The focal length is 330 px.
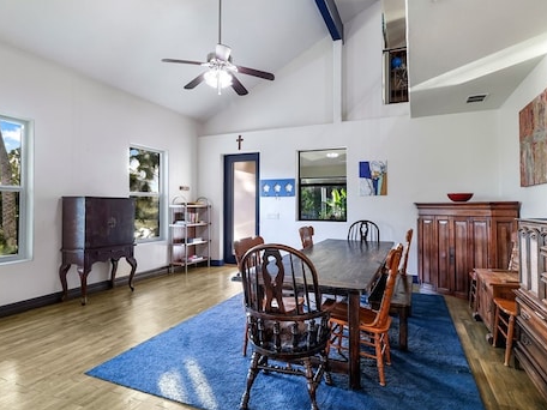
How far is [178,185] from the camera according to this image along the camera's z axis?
609cm

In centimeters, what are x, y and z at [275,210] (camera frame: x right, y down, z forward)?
(3, 10, 597)

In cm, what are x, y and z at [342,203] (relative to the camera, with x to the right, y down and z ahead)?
(116, -3, 560)

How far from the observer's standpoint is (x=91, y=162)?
14.7ft

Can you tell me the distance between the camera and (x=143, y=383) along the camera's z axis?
2.19 metres

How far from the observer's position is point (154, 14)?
390 cm

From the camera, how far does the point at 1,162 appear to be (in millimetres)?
3615

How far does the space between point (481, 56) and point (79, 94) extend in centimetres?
464

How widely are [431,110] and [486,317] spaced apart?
9.48 ft

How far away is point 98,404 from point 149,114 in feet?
14.9

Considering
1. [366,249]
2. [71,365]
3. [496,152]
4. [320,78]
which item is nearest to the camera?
[71,365]

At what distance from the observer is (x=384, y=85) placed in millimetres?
5432

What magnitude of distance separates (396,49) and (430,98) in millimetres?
1828

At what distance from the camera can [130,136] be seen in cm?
511

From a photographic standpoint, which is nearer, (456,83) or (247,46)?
(456,83)

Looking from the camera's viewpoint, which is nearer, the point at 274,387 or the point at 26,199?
the point at 274,387

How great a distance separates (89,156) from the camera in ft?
14.6

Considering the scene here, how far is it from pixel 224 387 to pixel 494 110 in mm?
4910

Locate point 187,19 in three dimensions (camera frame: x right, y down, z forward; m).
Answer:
(-1.09, -2.34, 4.15)

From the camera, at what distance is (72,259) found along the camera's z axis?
4.03 m

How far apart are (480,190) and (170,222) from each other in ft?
16.2

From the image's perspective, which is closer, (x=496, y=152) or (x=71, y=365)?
(x=71, y=365)

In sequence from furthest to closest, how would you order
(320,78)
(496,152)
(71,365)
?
(320,78), (496,152), (71,365)
